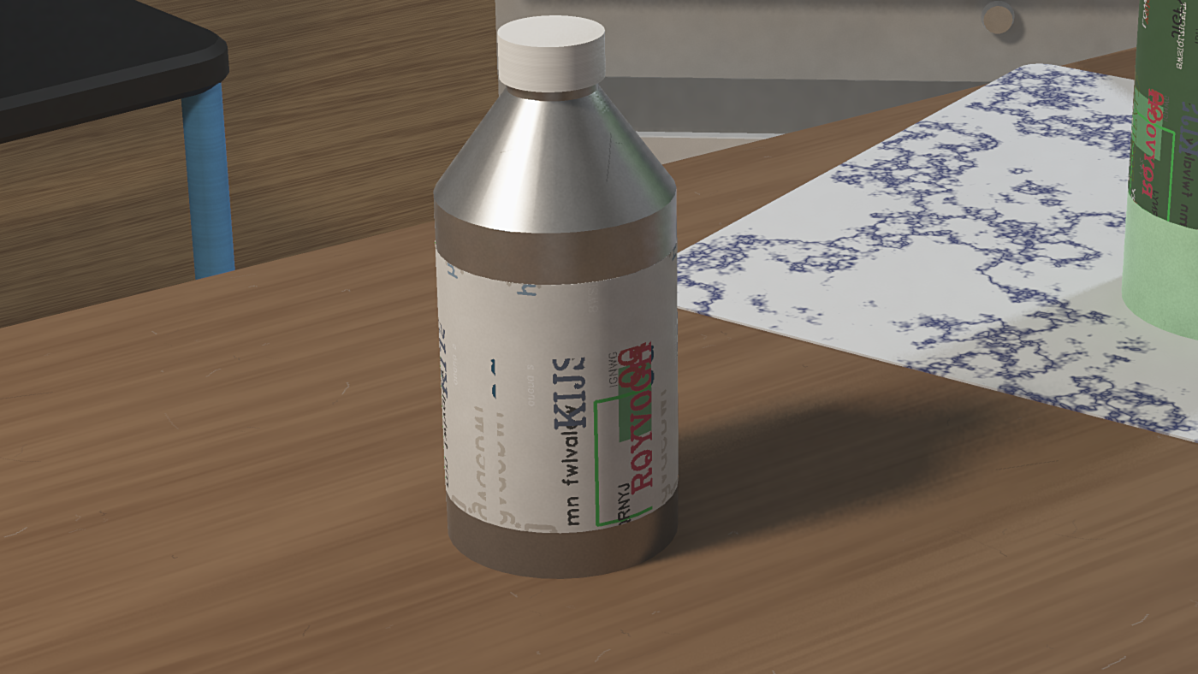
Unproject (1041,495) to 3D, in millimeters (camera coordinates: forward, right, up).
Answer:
(849, 135, -49)

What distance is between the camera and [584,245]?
765 millimetres

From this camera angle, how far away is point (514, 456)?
2.598 ft

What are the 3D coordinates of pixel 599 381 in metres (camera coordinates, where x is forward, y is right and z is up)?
(0.782, 0.000, -0.013)

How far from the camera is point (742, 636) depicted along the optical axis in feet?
2.534

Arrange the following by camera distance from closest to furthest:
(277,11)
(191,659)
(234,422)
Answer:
(191,659) → (234,422) → (277,11)

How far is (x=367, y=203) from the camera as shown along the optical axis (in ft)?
9.546

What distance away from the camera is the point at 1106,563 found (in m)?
0.808

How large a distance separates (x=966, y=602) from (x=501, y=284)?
0.160 metres

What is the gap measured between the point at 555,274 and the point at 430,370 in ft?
0.603

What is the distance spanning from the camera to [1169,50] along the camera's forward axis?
0.928 metres

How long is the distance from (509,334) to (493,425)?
0.030 meters

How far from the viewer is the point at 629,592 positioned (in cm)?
79.7

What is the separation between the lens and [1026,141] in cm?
114.5

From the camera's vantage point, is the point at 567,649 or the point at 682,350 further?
the point at 682,350

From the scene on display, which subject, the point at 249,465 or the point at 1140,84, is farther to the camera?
the point at 1140,84

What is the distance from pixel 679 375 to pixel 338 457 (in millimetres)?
125
